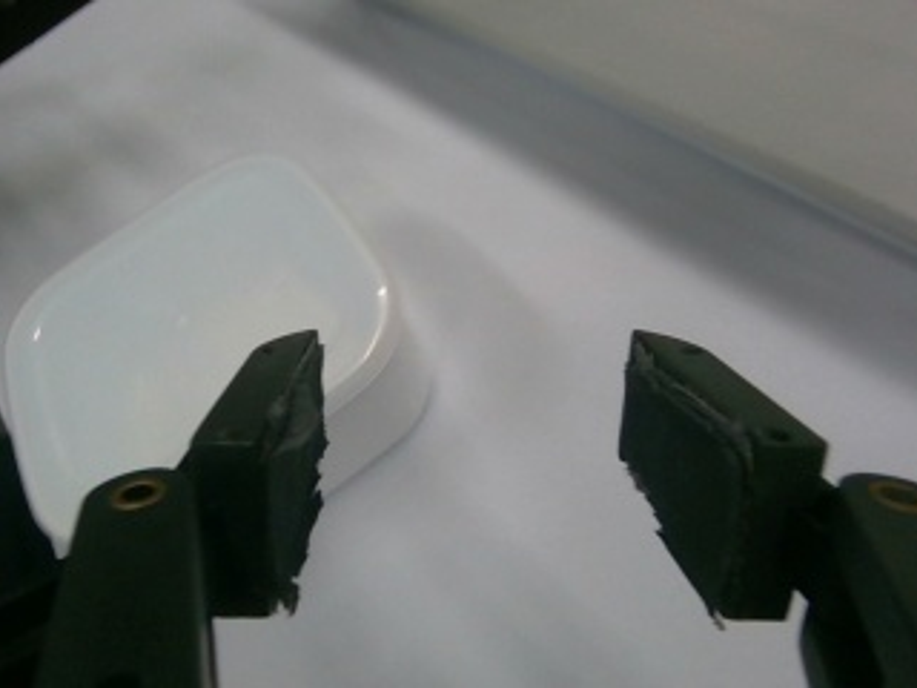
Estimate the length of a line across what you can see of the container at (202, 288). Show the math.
True span ≈ 12.7 cm
Opposite edges: (15, 439), (387, 282)
Apparent span = √((387 - 15)² + (439 - 282)²) = 404 px
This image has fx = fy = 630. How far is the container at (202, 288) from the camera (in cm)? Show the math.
Distance from the camera = focal length · true span / apparent span = 630 · 12.7 / 404 = 19.8 cm
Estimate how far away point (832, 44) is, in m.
0.24
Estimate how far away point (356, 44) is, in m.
0.35
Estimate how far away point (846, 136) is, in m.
0.22
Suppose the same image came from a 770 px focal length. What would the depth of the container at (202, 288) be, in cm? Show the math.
Distance from the camera = focal length · true span / apparent span = 770 · 12.7 / 404 = 24.2 cm
